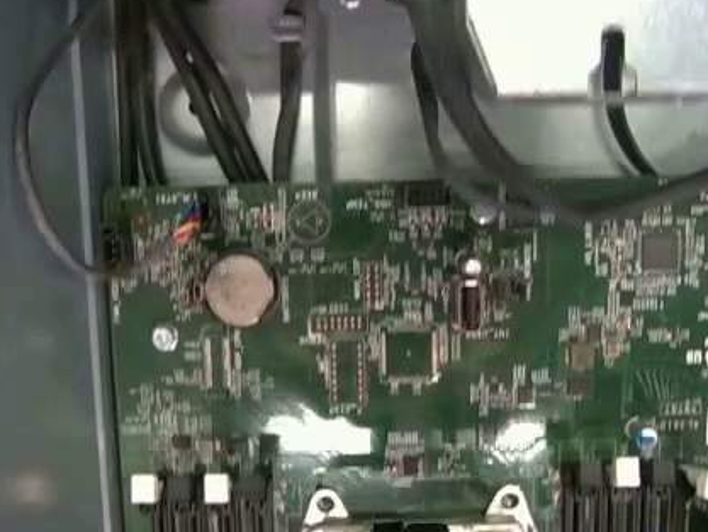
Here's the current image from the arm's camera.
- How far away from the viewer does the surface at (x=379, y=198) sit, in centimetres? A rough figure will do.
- 20 centimetres from the camera.
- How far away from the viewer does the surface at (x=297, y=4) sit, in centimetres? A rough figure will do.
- 20 centimetres from the camera.
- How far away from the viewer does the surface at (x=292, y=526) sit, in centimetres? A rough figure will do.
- 20 centimetres from the camera.
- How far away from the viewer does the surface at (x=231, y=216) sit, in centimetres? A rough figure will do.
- 20 centimetres from the camera.
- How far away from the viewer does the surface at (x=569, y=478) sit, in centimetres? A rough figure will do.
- 20 centimetres from the camera.
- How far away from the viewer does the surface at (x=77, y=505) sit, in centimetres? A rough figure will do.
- 18 centimetres from the camera.
